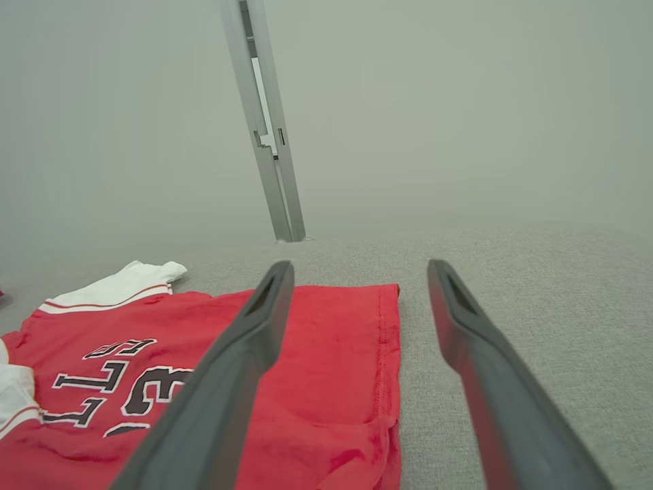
What's the 3D distance the jersey at column 334, row 354 to pixel column 2, row 184? Round it.
~104 cm

Which lies at a shorter distance from the camera: the post at column 266, row 135 or the jersey at column 334, row 354?
The jersey is in front.

What's the straight distance from pixel column 149, row 37 over to the post at column 266, row 135? Round it.
Looks like 29 cm.

Distance of pixel column 125, row 401 from camera < 20 cm?
No

What is the depth value of pixel column 399, row 137? Round it.
Roughly 71 cm from the viewpoint.

Depth reading at pixel column 149, row 37? Round it.
Its depth is about 68 cm.

